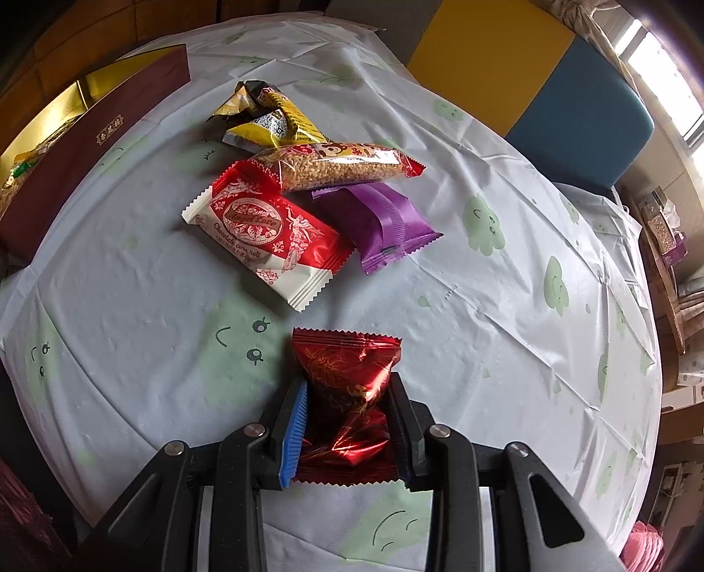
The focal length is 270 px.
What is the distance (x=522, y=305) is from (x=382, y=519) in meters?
0.175

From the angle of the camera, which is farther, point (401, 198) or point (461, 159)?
point (461, 159)

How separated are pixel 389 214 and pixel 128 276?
0.149m

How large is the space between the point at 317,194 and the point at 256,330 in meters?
0.081

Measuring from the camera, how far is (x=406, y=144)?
20.3cm

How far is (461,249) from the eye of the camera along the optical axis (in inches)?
6.91

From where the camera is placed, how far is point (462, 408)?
0.452ft

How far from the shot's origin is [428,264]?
164 millimetres

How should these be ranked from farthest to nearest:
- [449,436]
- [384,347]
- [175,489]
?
1. [384,347]
2. [449,436]
3. [175,489]

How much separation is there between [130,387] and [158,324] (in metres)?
0.037

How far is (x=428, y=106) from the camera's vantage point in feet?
0.800

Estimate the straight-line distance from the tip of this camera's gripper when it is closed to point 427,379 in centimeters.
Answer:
4.5

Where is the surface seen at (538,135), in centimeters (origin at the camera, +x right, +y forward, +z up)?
(57.5, 52.5, 51.0)

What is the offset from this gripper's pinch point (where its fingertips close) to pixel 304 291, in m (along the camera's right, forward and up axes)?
(-0.021, 0.002, 0.044)

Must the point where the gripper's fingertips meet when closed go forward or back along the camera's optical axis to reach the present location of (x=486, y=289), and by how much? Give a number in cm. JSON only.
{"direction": "forward", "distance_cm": 4.1}

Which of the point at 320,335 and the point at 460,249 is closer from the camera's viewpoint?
the point at 320,335

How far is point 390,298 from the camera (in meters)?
0.150

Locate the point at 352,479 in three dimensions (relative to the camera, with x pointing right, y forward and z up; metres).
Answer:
(0.003, 0.089, -0.067)

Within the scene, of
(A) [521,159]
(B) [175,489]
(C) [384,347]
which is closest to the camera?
(B) [175,489]

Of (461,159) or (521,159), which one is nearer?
(461,159)

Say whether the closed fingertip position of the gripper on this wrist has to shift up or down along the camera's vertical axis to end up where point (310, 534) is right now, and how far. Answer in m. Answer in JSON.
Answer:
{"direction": "down", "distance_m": 0.074}

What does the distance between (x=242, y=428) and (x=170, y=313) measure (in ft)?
0.258

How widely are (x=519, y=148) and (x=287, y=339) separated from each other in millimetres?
883

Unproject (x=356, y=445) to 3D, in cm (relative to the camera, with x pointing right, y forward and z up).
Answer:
(0.4, 9.2, -5.2)

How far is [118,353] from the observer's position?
103mm

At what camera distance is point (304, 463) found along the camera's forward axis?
0.296ft

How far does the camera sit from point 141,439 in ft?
0.303
